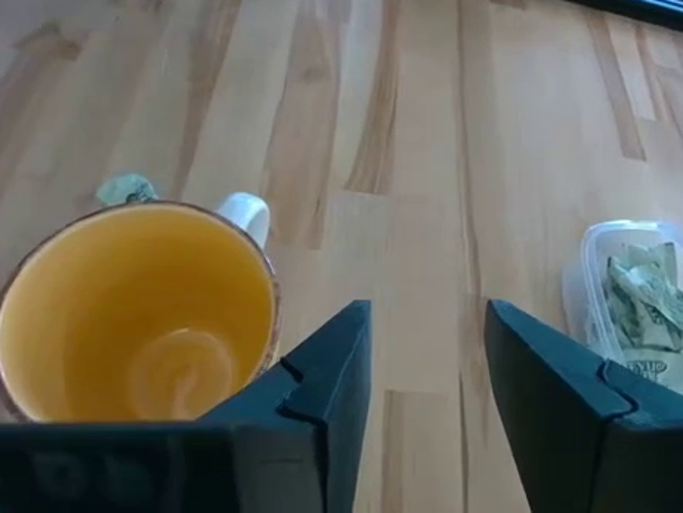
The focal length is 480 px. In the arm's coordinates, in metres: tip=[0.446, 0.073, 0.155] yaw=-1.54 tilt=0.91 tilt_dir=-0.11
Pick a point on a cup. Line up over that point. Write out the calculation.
Cup: at (135, 327)
Spot straight below the gripper: (355, 441)
Gap right in the image ≈ -0.108 m
Gap up in the image ≈ 0.039 m
Image right, in the arm's axes = (cos(yaw), sin(yaw)) = (cos(-1.54), sin(-1.54)) = (0.031, -1.000)
Image up, in the arm's axes = (-sin(yaw), cos(yaw)) = (1.000, 0.031)
Move = gap right × image right + gap up × image up = -0.108 × (0.031, -1.000) + 0.039 × (1.000, 0.031) = (0.036, 0.109) m
Goal = tip + move = (0.446, 0.073) + (0.036, 0.109) = (0.482, 0.182) m
Distance to move = √(0.036² + 0.109²) = 0.115 m
Already lined up (within 0.02 m)? 0.115 ≥ 0.02, so no
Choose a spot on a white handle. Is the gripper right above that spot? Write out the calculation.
White handle: at (243, 209)
Spot straight below the gripper: (355, 441)
Gap right in the image ≈ -0.062 m
Gap up in the image ≈ 0.078 m
Image right, in the arm's axes = (cos(yaw), sin(yaw)) = (cos(-1.54), sin(-1.54)) = (0.031, -1.000)
Image up, in the arm's axes = (-sin(yaw), cos(yaw)) = (1.000, 0.031)
Move = gap right × image right + gap up × image up = -0.062 × (0.031, -1.000) + 0.078 × (1.000, 0.031) = (0.076, 0.064) m
Goal = tip + move = (0.446, 0.073) + (0.076, 0.064) = (0.522, 0.137) m
Distance to move = √(0.076² + 0.064²) = 0.099 m
Lined up (within 0.02 m)? 0.099 ≥ 0.02, so no
